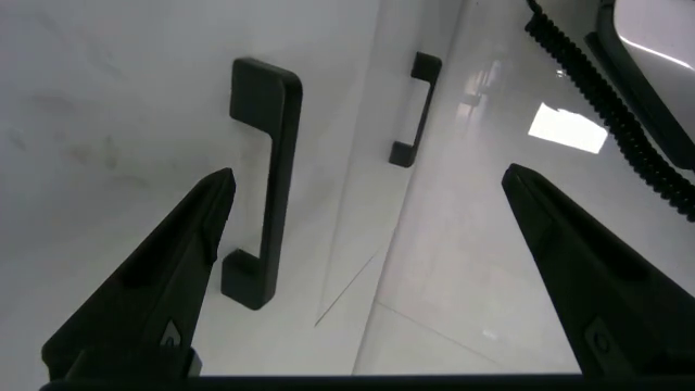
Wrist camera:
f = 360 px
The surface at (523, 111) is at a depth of 39.4 cm.
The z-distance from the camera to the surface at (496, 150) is 41.9 cm.
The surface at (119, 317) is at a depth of 7.1 cm.
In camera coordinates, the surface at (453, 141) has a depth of 43.3 cm.
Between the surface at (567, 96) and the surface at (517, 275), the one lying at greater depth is the surface at (517, 275).
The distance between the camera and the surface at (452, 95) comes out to 41.3 cm.
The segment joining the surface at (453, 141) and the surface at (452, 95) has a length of 5.5 cm.
